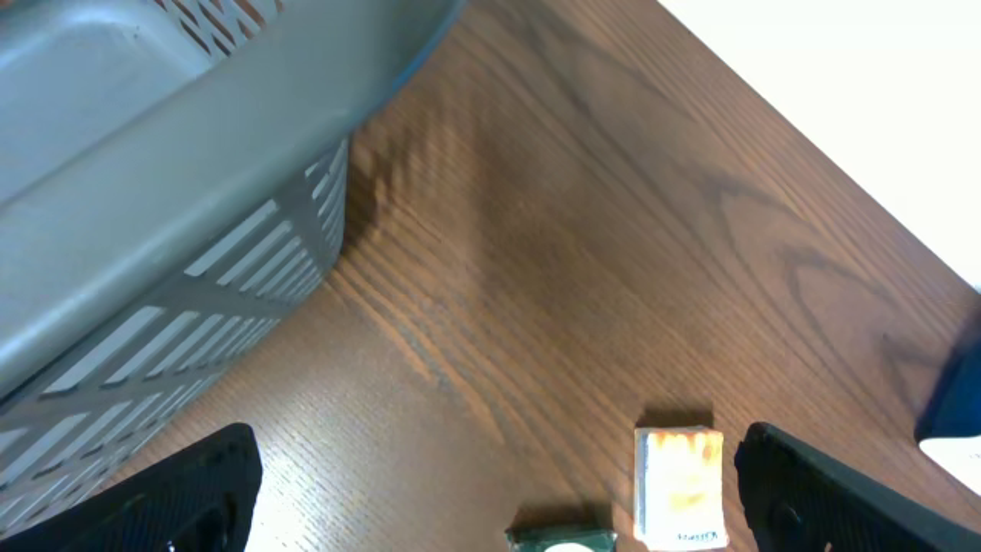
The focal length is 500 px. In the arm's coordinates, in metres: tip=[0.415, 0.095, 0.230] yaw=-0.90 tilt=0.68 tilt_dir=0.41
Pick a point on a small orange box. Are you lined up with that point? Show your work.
Small orange box: pixel (681, 489)
Where the gripper would land if lowered vertically: (415, 398)
Gap right in the image ≈ 0.169 m
Gap up in the image ≈ -0.056 m
Image right, in the arm's axes = (cos(yaw), sin(yaw)) = (cos(-0.90), sin(-0.90)) = (0.622, -0.783)
Image up, in the arm's axes = (-sin(yaw), cos(yaw)) = (0.783, 0.622)
Move = gap right × image right + gap up × image up = 0.169 × (0.622, -0.783) + (-0.056) × (0.783, 0.622) = (0.061, -0.167) m
New position = tip + move = (0.415, 0.095) + (0.061, -0.167) = (0.476, -0.072) m
Distance to move = √(0.061² + (-0.167)²) = 0.178 m
Lined up (within 0.02 m)? 0.178 ≥ 0.02, so no
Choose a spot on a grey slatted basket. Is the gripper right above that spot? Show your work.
Grey slatted basket: pixel (169, 183)
Where the gripper would land if lowered vertically: (415, 398)
Gap right in the image ≈ -0.056 m
Gap up in the image ≈ 0.044 m
Image right, in the arm's axes = (cos(yaw), sin(yaw)) = (cos(-0.90), sin(-0.90)) = (0.622, -0.783)
Image up, in the arm's axes = (-sin(yaw), cos(yaw)) = (0.783, 0.622)
Move = gap right × image right + gap up × image up = -0.056 × (0.622, -0.783) + 0.044 × (0.783, 0.622) = (0.000, 0.071) m
New position = tip + move = (0.415, 0.095) + (0.000, 0.071) = (0.415, 0.166) m
Distance to move = √(0.000² + 0.071²) = 0.071 m
Lined up (within 0.02 m)? 0.071 ≥ 0.02, so no
